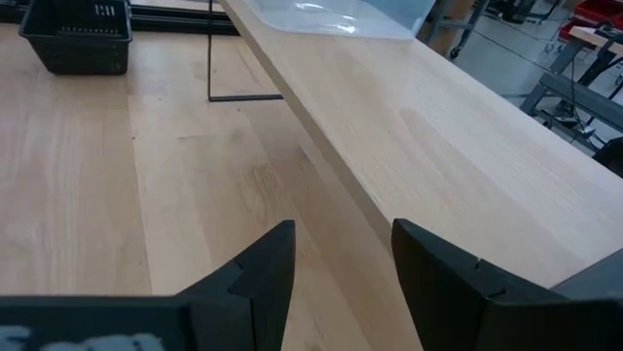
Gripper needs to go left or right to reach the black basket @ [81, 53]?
Left
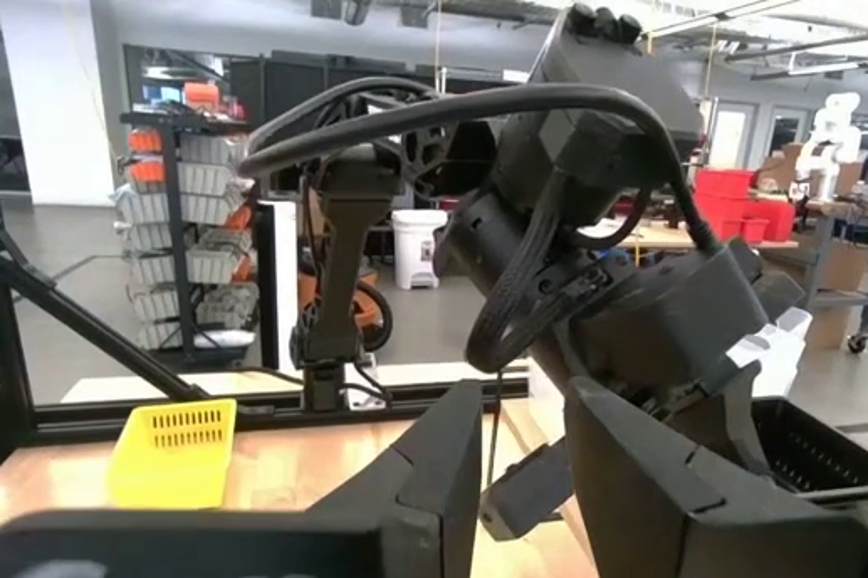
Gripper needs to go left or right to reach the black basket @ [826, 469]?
Right
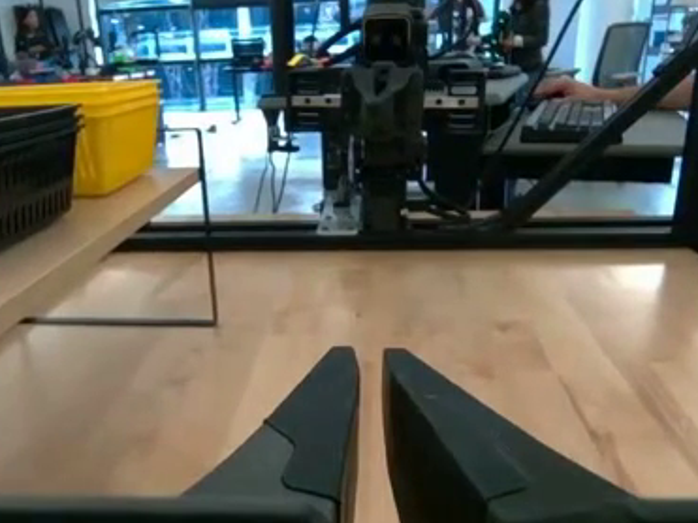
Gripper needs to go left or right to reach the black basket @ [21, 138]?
Left
